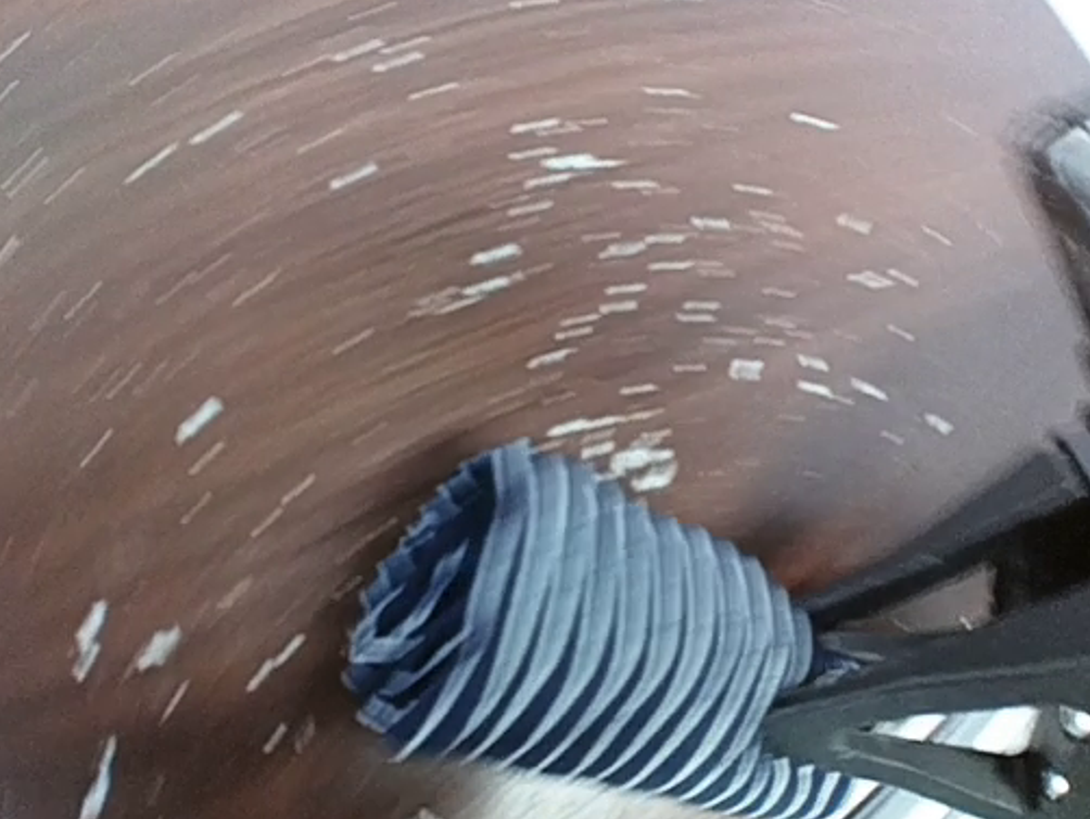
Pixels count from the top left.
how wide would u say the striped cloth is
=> 5.4 centimetres, roughly.
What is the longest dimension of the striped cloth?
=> Probably 9.8 centimetres.
